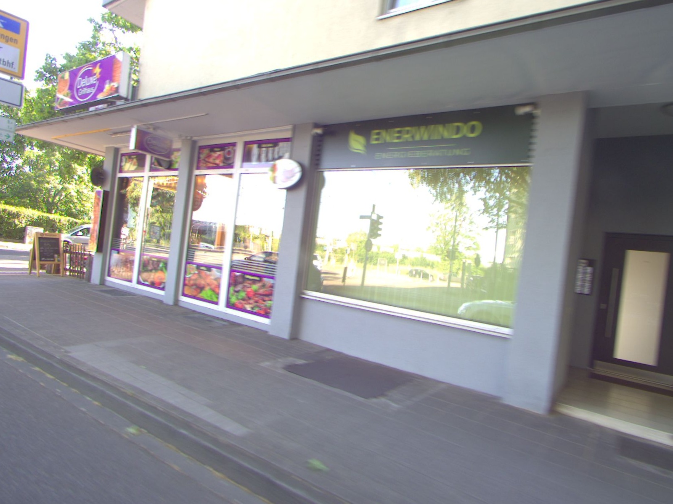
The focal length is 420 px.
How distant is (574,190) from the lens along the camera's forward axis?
13.5 ft

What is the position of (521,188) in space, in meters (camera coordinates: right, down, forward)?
(2.29, -0.75, 5.10)

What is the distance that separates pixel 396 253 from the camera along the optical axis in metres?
6.11

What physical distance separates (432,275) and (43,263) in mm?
10382

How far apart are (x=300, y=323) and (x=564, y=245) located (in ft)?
12.2

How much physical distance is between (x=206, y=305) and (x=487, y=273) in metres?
4.93

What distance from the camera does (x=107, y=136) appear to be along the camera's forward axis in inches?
352

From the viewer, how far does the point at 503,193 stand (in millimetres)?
5229

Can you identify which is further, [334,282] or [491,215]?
[334,282]

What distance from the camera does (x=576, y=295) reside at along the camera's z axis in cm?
495

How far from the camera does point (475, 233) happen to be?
5402 millimetres

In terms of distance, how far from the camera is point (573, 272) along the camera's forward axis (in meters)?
4.61

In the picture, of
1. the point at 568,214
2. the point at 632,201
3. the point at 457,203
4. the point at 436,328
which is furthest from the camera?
the point at 632,201

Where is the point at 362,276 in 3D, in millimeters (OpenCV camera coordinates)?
(403, 360, 6372)

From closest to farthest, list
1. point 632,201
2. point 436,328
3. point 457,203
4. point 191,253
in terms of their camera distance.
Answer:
point 436,328 → point 457,203 → point 632,201 → point 191,253

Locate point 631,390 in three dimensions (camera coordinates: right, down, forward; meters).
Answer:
(4.15, 1.87, 5.68)

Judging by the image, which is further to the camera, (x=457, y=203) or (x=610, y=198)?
(x=610, y=198)

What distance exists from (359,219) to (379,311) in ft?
5.33

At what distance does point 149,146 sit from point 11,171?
92.4 ft

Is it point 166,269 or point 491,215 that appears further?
point 166,269

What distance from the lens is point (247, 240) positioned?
12.4m

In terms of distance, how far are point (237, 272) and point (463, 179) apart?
158 inches

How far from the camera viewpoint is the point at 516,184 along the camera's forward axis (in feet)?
16.8
